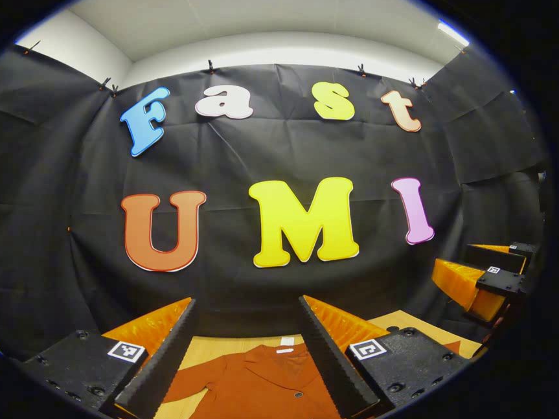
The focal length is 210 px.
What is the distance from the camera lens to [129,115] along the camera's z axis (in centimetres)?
64.5

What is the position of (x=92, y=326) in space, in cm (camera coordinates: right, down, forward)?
(-71.4, 53.5, 43.1)

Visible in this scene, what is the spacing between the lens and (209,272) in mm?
603

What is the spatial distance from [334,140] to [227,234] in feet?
1.77

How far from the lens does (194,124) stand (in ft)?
2.19

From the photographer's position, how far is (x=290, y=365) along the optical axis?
1.494 feet

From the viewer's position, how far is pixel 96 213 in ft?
1.81

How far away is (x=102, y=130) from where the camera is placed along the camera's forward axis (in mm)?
602

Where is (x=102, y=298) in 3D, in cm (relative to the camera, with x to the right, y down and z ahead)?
(-69.1, 41.1, 52.2)

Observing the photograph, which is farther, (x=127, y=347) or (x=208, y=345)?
(x=208, y=345)

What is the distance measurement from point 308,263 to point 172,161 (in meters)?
0.61

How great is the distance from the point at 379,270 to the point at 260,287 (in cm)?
42.7

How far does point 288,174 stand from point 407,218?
49.1cm

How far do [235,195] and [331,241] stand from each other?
0.36 meters

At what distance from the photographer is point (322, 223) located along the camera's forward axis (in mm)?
663

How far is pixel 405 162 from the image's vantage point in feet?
2.36

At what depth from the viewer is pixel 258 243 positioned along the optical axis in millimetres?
636

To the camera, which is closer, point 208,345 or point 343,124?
point 208,345

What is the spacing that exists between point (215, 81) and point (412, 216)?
1.03 m

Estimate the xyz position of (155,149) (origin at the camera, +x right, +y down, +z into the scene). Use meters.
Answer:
(-0.452, -0.262, 0.643)
